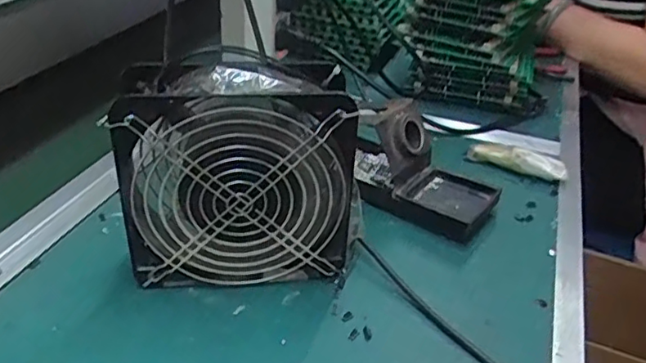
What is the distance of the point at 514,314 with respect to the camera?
422 millimetres

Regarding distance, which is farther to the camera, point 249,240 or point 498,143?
point 498,143

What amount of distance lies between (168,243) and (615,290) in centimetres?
79.4

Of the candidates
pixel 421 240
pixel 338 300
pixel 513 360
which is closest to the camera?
pixel 513 360

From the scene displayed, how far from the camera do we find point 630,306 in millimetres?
951

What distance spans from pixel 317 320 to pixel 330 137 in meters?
0.127

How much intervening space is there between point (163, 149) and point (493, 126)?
39.5cm

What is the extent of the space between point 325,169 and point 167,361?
0.512ft

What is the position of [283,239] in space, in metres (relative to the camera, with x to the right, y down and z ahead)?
(-0.027, 0.039, 0.410)

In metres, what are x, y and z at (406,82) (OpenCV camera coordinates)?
(0.095, -0.113, 0.682)

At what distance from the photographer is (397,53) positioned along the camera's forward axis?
2.262ft

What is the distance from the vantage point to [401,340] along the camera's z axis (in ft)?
1.301

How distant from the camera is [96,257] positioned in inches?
17.79

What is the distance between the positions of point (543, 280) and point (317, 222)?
180 millimetres

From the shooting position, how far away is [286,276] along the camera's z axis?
1.437 ft

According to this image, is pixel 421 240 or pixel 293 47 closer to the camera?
pixel 421 240

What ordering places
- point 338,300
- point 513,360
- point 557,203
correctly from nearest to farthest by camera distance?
point 513,360 → point 338,300 → point 557,203

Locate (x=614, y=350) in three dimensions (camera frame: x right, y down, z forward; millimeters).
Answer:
(489, 283, 1007)

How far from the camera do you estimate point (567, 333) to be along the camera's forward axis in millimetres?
409

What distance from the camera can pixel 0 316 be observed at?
397mm

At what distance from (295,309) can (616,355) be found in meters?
0.811

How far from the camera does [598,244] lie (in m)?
1.098
